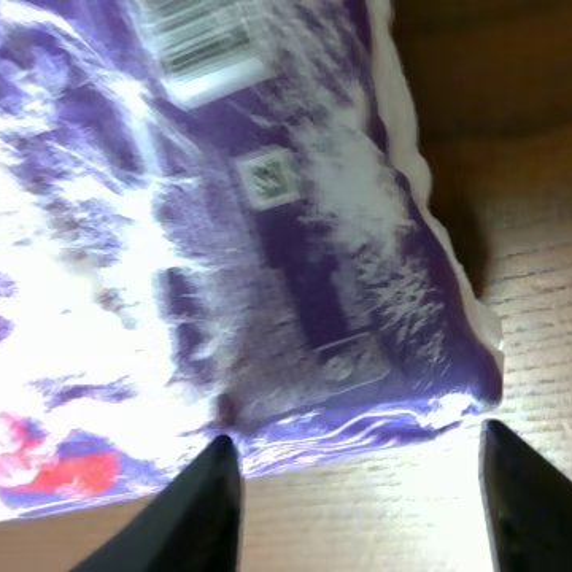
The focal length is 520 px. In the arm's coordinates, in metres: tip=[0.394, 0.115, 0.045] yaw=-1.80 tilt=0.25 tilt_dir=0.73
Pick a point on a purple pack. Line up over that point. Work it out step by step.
Purple pack: at (151, 270)
Going straight down, the gripper lands at: (347, 465)
Offset right in the picture ≈ -0.031 m
Offset up in the picture ≈ 0.038 m
Picture right, in the arm's axes = (cos(yaw), sin(yaw)) = (cos(-1.80), sin(-1.80)) = (-0.227, -0.974)
Picture up, in the arm's axes = (-sin(yaw), cos(yaw)) = (0.974, -0.227)
Move = offset right * picture right + offset up * picture up = -0.031 * (-0.227, -0.974) + 0.038 * (0.974, -0.227) = (0.044, 0.022) m
Target = tip + move = (0.394, 0.115) + (0.044, 0.022) = (0.438, 0.137) m
Distance to move = sqrt(0.044^2 + 0.022^2) = 0.049 m
Lined up before the move (within 0.02 m)? 0.049 >= 0.02, so no
